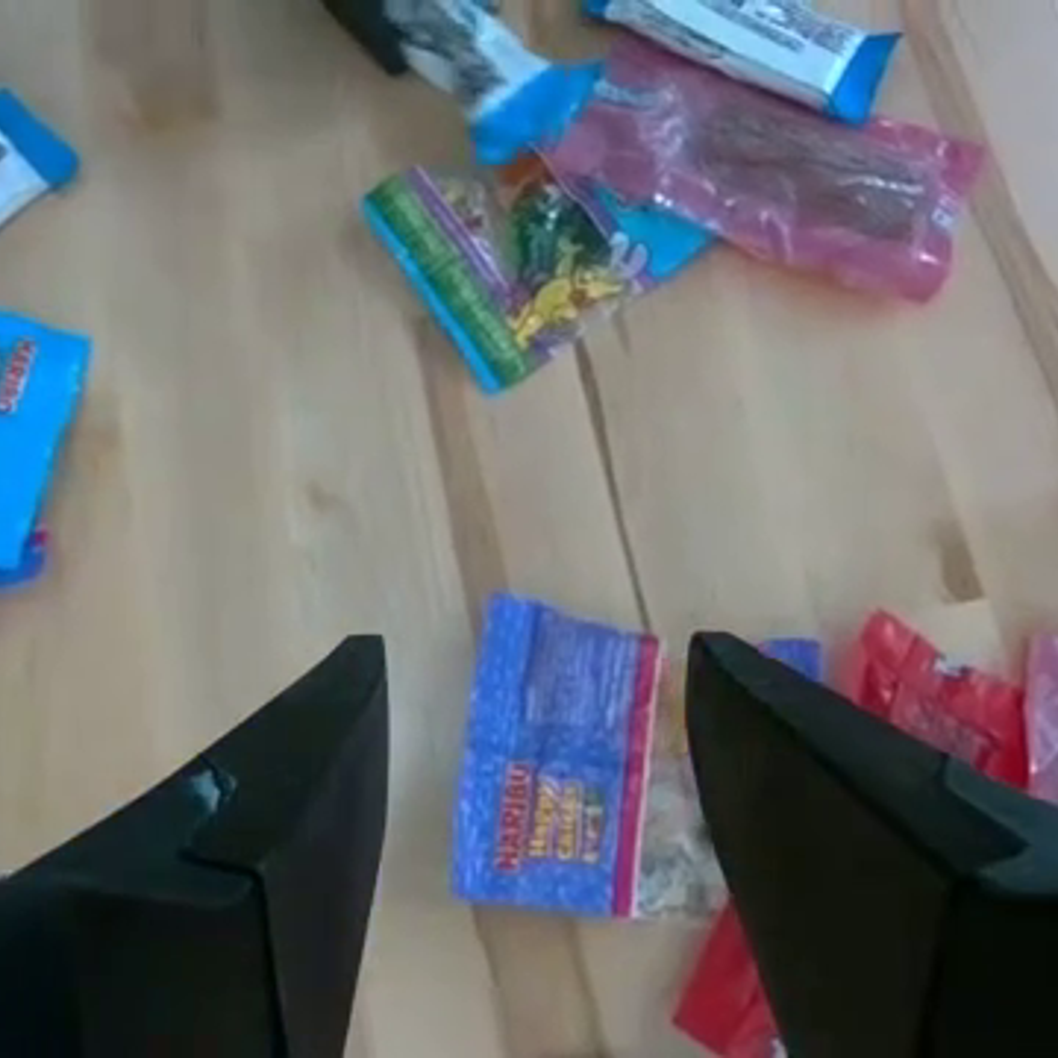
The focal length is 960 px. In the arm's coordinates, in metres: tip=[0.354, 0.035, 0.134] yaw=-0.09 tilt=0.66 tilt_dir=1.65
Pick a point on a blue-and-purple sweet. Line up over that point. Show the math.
Blue-and-purple sweet: pixel (562, 747)
Spot straight below the gripper: (586, 754)
Offset right in the picture ≈ -0.005 m
Offset up in the picture ≈ 0.002 m
Picture right, in the arm's axes = (cos(yaw), sin(yaw)) = (cos(-0.09), sin(-0.09)) = (0.996, -0.090)
Picture up, in the arm's axes = (-sin(yaw), cos(yaw)) = (0.090, 0.996)
Move = offset right * picture right + offset up * picture up = -0.005 * (0.996, -0.090) + 0.002 * (0.090, 0.996) = (-0.005, 0.002) m
New position = tip + move = (0.354, 0.035) + (-0.005, 0.002) = (0.349, 0.037) m
Length of the move = sqrt((-0.005)^2 + 0.002^2) = 0.005 m
Lined up before moving (within 0.02 m)? 0.005 < 0.02, so yes
